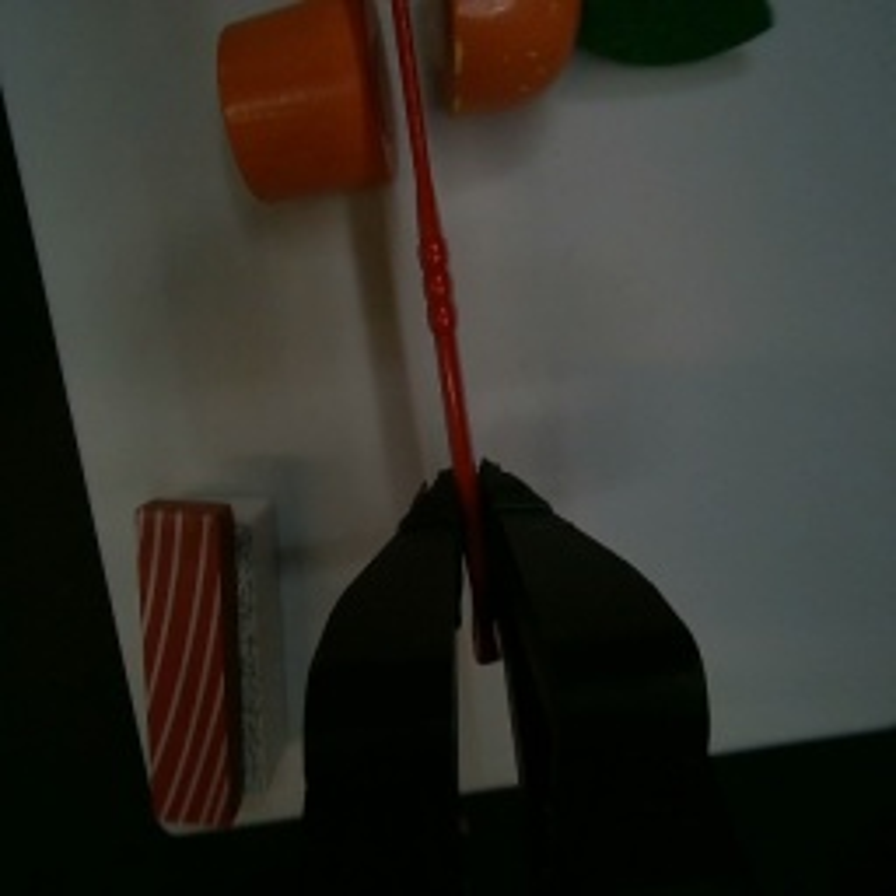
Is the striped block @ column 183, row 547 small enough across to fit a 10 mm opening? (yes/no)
no
